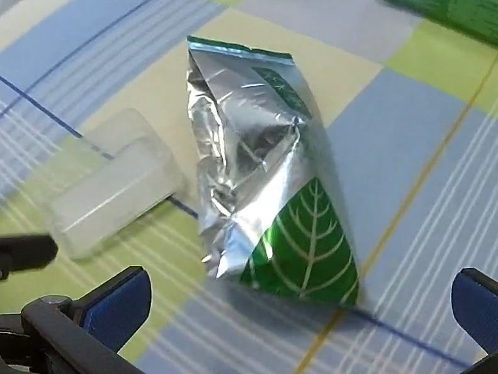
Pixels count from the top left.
What's the grasp width for the foil pouch @ (x=272, y=222), in cm? 7.4
